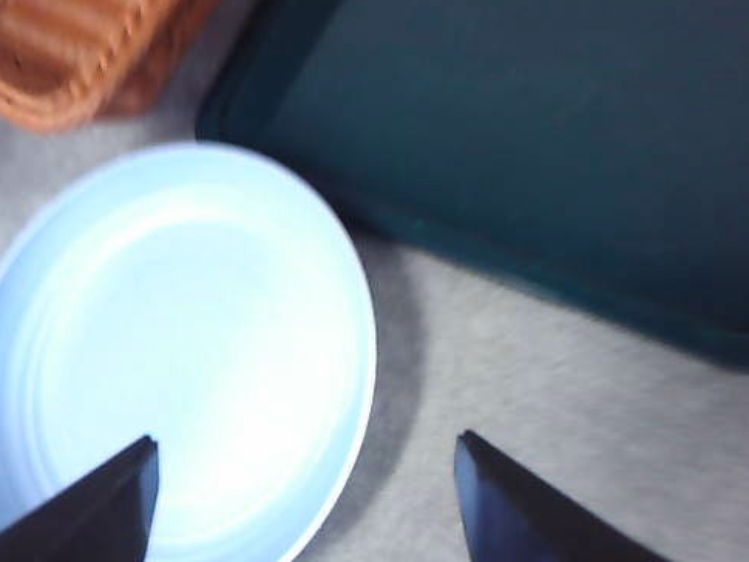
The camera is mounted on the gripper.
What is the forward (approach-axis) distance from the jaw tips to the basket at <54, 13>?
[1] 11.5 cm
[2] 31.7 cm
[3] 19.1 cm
[2]
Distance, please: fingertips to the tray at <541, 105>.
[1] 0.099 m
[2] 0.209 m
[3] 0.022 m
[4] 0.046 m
[2]
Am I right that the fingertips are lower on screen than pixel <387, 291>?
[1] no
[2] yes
[2]
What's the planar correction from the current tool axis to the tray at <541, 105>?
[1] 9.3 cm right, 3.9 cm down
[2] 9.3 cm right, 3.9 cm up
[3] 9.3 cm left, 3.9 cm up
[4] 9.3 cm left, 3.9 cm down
[2]
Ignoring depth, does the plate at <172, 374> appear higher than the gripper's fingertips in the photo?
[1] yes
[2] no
[1]
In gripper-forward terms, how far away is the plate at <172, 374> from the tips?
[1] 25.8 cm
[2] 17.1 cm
[2]
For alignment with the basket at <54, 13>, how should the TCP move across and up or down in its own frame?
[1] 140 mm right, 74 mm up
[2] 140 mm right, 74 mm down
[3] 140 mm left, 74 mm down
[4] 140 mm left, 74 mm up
[4]
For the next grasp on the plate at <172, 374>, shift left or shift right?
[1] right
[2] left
[2]
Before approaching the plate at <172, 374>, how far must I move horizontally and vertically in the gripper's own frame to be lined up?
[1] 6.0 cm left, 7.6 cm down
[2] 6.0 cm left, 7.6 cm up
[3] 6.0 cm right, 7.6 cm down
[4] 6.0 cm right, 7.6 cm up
[1]
